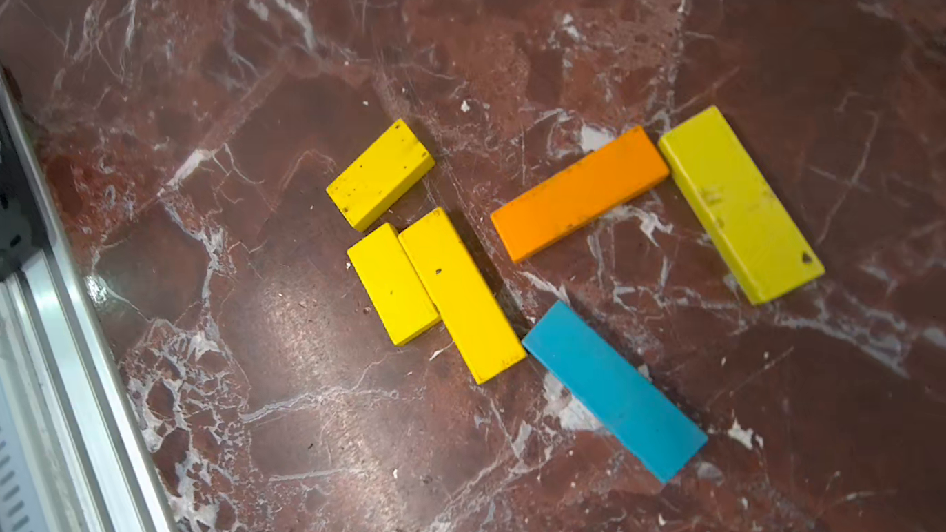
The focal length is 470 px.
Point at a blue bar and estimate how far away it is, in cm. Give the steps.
Position in the image: (612, 393)
Edges: (592, 414), (635, 369)
Size in pixels = √((635 - 592)² + (414 - 369)²) = 62 px
Real size ≈ 2.9 cm
Depth = focal length · real size / size in pixels = 470 · 2.9 / 62 = 22.0 cm
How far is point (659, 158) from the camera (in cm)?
23.5
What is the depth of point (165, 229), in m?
0.329
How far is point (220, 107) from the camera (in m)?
0.328
